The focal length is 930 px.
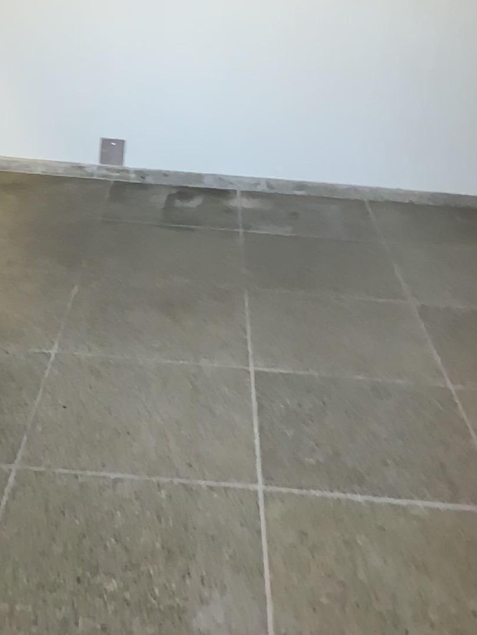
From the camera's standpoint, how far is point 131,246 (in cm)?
414

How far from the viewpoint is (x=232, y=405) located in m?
3.03

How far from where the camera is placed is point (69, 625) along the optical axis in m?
2.11

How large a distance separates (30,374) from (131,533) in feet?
2.76

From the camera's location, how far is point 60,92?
4.80m

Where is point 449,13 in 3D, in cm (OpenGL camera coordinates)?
(106, 153, -468)

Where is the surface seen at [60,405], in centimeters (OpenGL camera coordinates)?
(-55, -27, -291)

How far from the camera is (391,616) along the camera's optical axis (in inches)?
88.6

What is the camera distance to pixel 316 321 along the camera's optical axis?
3.65 meters

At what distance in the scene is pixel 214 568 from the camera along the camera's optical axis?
234cm

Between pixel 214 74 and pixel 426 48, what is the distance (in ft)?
3.57

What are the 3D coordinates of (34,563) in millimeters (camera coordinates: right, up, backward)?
(-493, -594, -2270)

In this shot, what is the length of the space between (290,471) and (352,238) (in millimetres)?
1969

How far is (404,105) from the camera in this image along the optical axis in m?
4.87

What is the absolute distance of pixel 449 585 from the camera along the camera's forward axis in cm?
237
